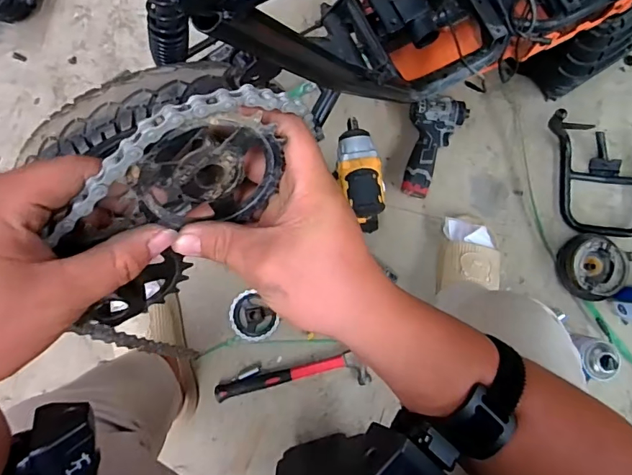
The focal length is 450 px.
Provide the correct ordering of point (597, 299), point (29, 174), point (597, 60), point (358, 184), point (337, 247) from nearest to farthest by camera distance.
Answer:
1. point (29, 174)
2. point (337, 247)
3. point (358, 184)
4. point (597, 60)
5. point (597, 299)

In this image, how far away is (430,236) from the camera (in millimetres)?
849

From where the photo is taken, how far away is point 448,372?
0.877 feet

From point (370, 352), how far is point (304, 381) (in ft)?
2.038

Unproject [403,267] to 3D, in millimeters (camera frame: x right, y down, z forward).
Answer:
(173, 57, 871)

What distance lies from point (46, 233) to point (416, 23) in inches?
20.65

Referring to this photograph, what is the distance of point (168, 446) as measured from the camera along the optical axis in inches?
32.38

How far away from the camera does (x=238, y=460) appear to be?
0.836 m

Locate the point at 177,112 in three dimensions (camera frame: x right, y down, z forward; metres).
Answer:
(-0.062, -0.057, 0.206)

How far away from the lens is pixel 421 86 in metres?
0.594

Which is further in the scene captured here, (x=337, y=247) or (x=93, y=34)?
(x=93, y=34)

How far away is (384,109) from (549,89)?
31.9 cm

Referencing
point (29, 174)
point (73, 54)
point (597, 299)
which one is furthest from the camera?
point (73, 54)

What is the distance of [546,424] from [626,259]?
665mm

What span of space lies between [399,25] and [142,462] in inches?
22.24

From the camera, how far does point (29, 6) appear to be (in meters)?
0.872

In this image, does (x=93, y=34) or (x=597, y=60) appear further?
(x=93, y=34)

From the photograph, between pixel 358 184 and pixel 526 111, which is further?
pixel 526 111

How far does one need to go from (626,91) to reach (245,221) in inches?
35.65

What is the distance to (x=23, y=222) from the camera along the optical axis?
19.8 centimetres

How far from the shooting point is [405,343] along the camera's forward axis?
26.4cm

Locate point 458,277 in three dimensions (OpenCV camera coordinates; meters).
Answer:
(0.255, 0.070, 0.788)

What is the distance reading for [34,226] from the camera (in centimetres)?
20.2
